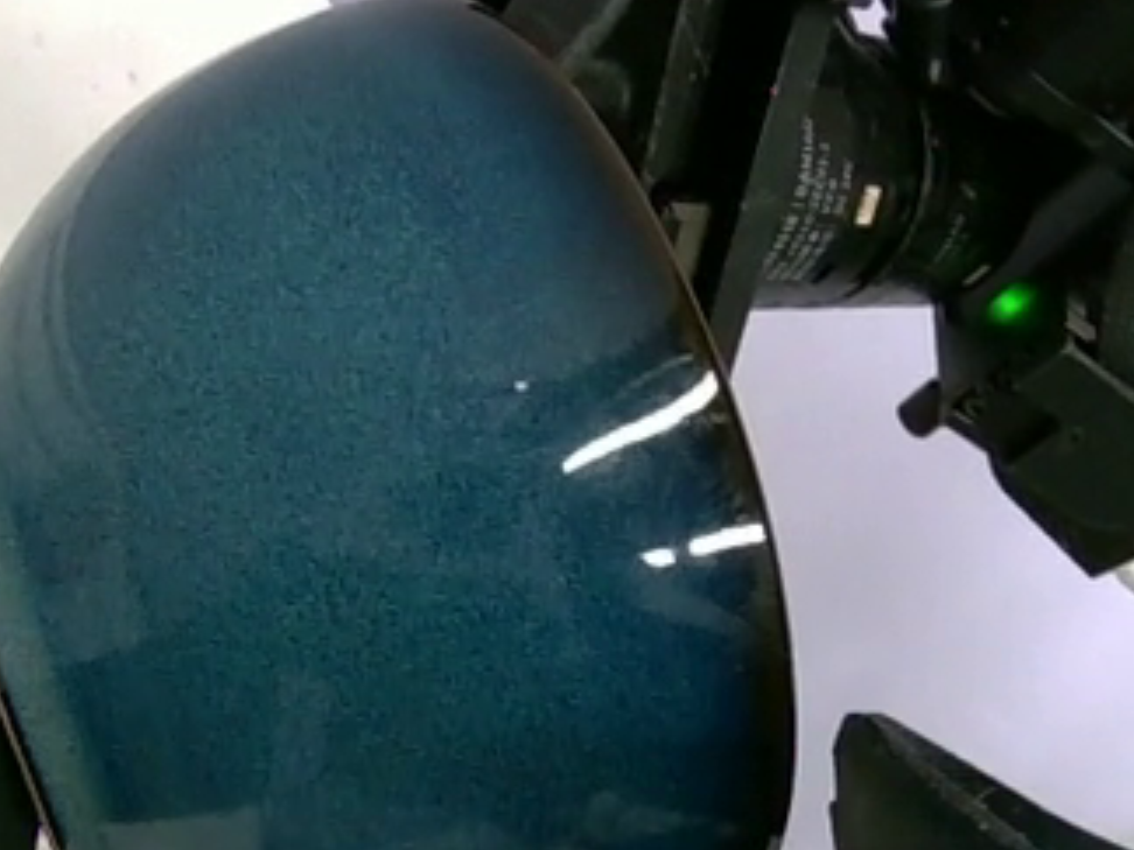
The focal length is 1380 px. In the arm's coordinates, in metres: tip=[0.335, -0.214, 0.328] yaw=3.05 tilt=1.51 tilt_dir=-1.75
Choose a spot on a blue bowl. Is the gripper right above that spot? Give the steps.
Blue bowl: pixel (330, 442)
Going straight down, the gripper lands at: (437, 734)
Error right in the image ~ -0.041 m
Error up in the image ~ 0.005 m
Image right, in the arm's axes = (cos(yaw), sin(yaw)) = (cos(3.05), sin(3.05)) = (-0.996, 0.091)
Image up, in the arm's axes = (-sin(yaw), cos(yaw)) = (-0.091, -0.996)
Move = error right * image right + error up * image up = -0.041 * (-0.996, 0.091) + 0.005 * (-0.091, -0.996) = (0.040, -0.009) m
Target = tip + move = (0.335, -0.214) + (0.040, -0.009) = (0.375, -0.223) m
Length of the move = sqrt(0.040**2 + (-0.009)**2) = 0.041 m
Lined up (within 0.02 m)? 0.041 >= 0.02, so no
